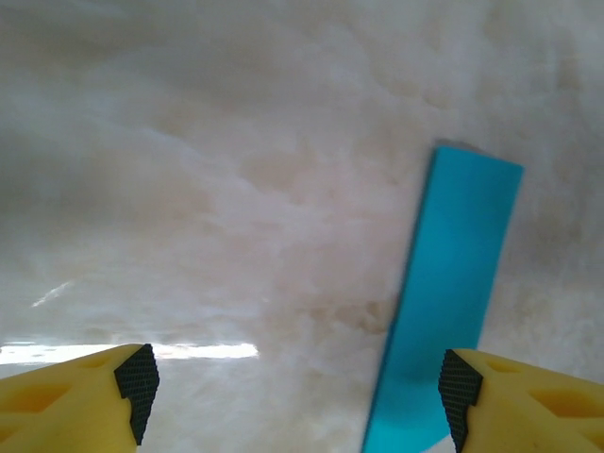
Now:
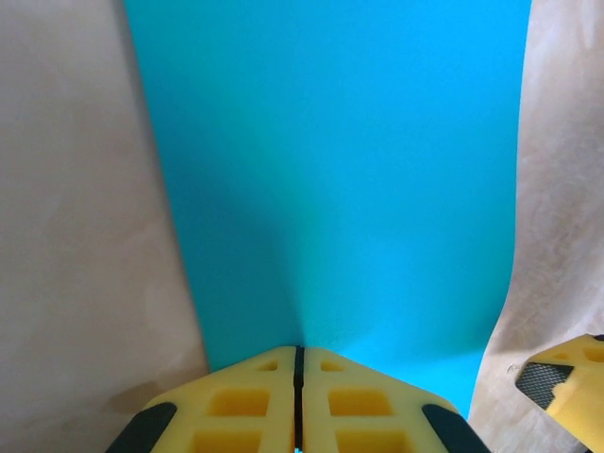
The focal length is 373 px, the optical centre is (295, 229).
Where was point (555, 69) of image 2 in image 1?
[520, 227]
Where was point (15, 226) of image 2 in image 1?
[378, 236]
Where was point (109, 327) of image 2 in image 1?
[378, 275]
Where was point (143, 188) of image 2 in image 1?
[402, 234]
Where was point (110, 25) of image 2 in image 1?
[413, 192]
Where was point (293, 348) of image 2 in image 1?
on the gripper
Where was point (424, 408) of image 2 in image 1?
on the gripper
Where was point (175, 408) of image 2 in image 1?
on the gripper
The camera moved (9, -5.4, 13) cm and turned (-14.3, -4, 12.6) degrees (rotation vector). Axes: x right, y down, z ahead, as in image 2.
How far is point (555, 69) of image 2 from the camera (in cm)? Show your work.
Same point in image 1: (520, 227)
Lens distortion: small
With the camera's turn undone = (520, 227) rotated by (14.3, 4, -12.6) degrees = (553, 72)
Shift in y = 72 - 69 = 3 px, too small to triangulate
Depth by eye ≈ 11.0 cm
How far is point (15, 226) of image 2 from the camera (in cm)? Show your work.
Same point in image 1: (378, 236)
Lens distortion: small
With the camera's turn undone = (378, 236) rotated by (14.3, 4, -12.6) degrees = (398, 119)
Shift in x = 398 - 15 = 383 px
Pixels from centre = 398 - 295 = 103 px
Depth = (focal length * move right - pixels from centre * move ahead) / shift = (373 * 9 - 103 * 13) / 383 = (3357 - 1339) / 383 = 2018 / 383 = 5.3 cm
